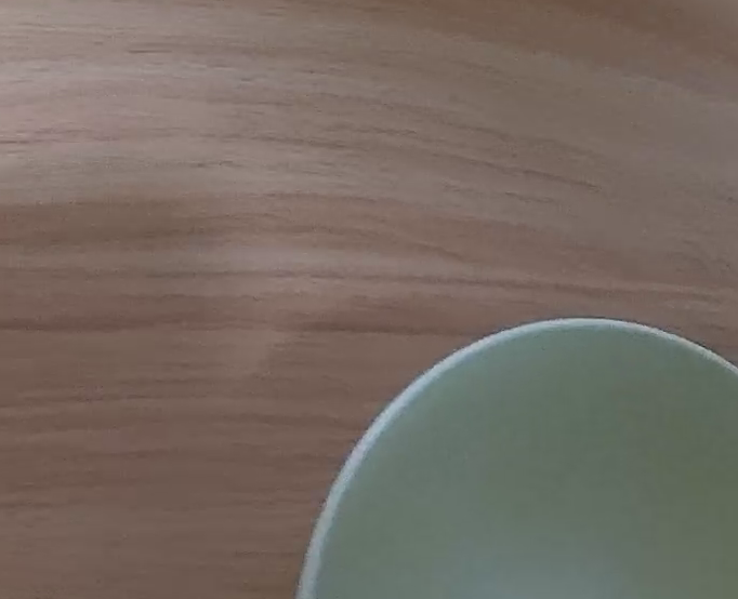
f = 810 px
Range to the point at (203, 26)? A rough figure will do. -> 0.25 m
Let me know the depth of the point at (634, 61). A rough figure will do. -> 0.29 m
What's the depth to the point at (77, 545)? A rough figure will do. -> 0.17 m
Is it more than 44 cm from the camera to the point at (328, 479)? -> No
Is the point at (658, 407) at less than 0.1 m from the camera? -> No
